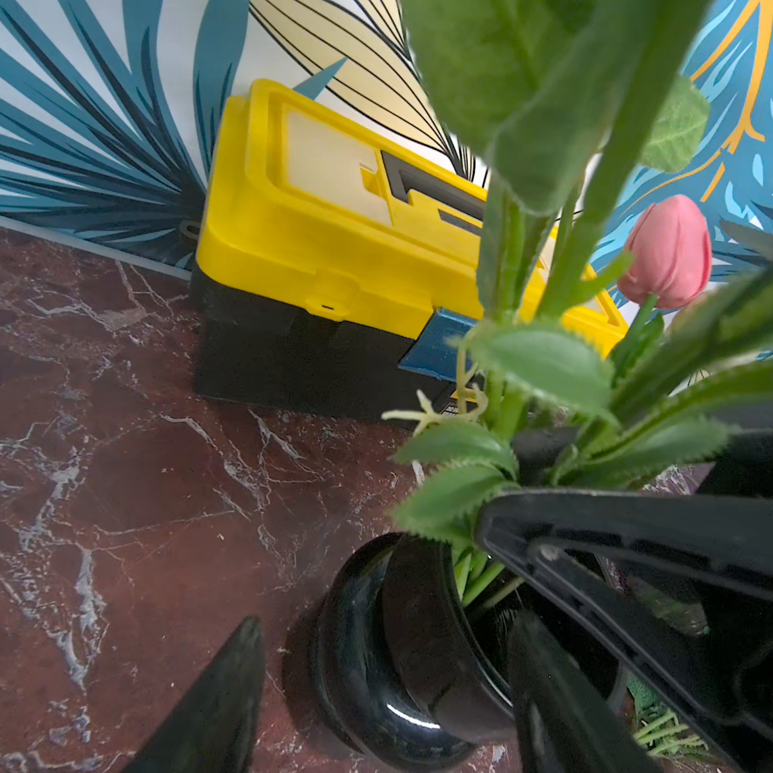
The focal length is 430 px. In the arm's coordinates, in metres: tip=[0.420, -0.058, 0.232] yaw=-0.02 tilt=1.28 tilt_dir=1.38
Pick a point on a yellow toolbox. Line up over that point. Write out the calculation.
Yellow toolbox: pixel (339, 232)
Spot straight below the gripper: (189, 747)
Error right in the image ≈ -0.016 m, after correcting for the viewing angle (in raw pixels, the point is right of the landing spot)
Error up in the image ≈ 0.201 m
Image right, in the arm's axes = (cos(yaw), sin(yaw)) = (cos(-0.02), sin(-0.02)) = (1.000, -0.020)
Image up, in the arm's axes = (-sin(yaw), cos(yaw)) = (0.020, 1.000)
Move = error right * image right + error up * image up = -0.016 * (1.000, -0.020) + 0.201 * (0.020, 1.000) = (-0.012, 0.201) m
Goal = tip + move = (0.420, -0.058) + (-0.012, 0.201) = (0.408, 0.143) m
Length of the move = sqrt((-0.012)^2 + 0.201^2) = 0.201 m
Lined up before moving (within 0.02 m)? 0.201 >= 0.02, so no
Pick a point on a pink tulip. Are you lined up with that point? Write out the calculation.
Pink tulip: pixel (669, 237)
Spot straight below the gripper: (189, 747)
Error right in the image ≈ 0.093 m
Error up in the image ≈ 0.134 m
Image right, in the arm's axes = (cos(yaw), sin(yaw)) = (cos(-0.02), sin(-0.02)) = (1.000, -0.020)
Image up, in the arm's axes = (-sin(yaw), cos(yaw)) = (0.020, 1.000)
Move = error right * image right + error up * image up = 0.093 * (1.000, -0.020) + 0.134 * (0.020, 1.000) = (0.096, 0.132) m
Goal = tip + move = (0.420, -0.058) + (0.096, 0.132) = (0.516, 0.074) m
Length of the move = sqrt(0.096^2 + 0.132^2) = 0.163 m
Lined up (within 0.02 m)? 0.163 >= 0.02, so no
